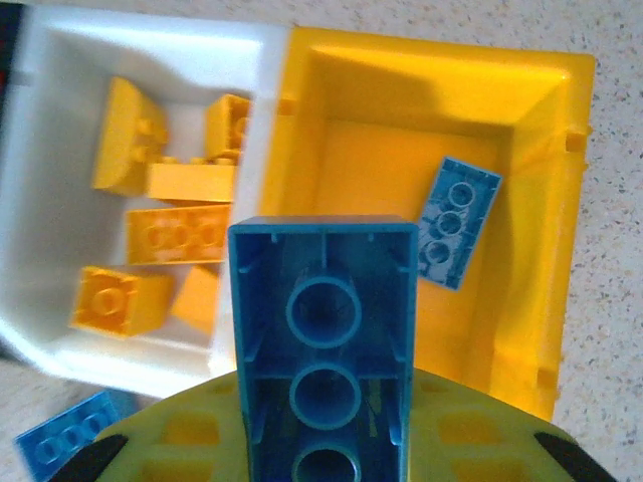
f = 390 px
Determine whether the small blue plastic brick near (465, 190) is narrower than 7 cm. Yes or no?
Yes

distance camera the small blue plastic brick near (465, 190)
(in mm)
~203 mm

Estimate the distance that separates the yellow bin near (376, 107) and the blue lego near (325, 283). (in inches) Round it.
~6 in

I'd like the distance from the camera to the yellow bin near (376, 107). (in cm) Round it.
~20 cm

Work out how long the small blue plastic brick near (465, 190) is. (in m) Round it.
~0.06 m

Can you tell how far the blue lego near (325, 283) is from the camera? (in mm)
~77 mm

